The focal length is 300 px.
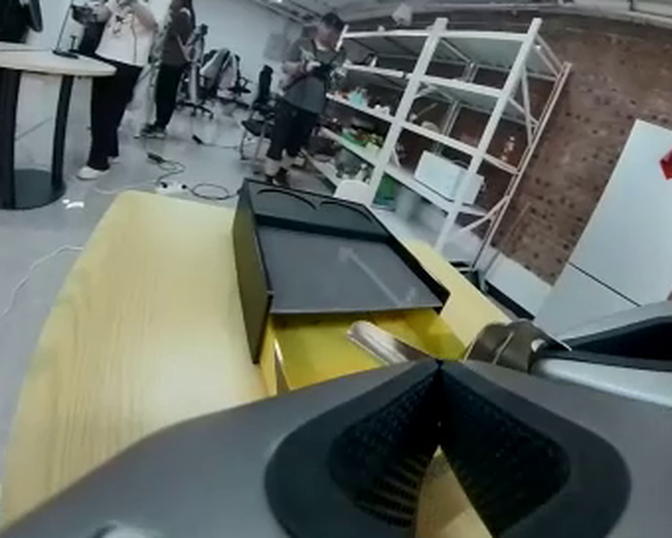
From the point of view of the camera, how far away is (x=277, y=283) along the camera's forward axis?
0.389 m

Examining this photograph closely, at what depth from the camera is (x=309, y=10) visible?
683.8 cm

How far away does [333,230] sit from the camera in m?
0.555

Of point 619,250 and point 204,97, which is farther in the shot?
point 204,97

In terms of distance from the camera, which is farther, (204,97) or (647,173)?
(204,97)

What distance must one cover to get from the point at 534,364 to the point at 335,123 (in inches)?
220.11

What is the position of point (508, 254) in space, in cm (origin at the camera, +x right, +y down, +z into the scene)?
(191.6, -12.4, 297.1)

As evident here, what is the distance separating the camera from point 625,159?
1280 mm

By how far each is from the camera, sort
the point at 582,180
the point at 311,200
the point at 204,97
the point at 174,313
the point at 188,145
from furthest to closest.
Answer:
the point at 204,97 → the point at 188,145 → the point at 582,180 → the point at 311,200 → the point at 174,313

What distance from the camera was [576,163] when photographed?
7.224ft

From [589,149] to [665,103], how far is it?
895 mm

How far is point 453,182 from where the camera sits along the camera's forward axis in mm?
2646

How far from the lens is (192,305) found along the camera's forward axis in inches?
17.14

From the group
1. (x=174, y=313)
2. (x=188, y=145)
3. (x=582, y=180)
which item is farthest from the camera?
(x=188, y=145)

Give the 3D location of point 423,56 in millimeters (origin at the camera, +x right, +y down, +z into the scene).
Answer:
(879, -2487, 2853)

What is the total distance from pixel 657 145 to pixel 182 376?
2473mm

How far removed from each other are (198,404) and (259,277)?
0.155 meters

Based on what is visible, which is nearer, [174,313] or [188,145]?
[174,313]

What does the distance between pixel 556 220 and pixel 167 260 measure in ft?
10.490

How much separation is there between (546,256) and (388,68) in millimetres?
4337

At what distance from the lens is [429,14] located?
12.805 feet

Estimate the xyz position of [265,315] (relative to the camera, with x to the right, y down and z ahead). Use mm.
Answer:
(-80, 52, 356)

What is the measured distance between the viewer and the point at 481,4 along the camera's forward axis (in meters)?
2.786
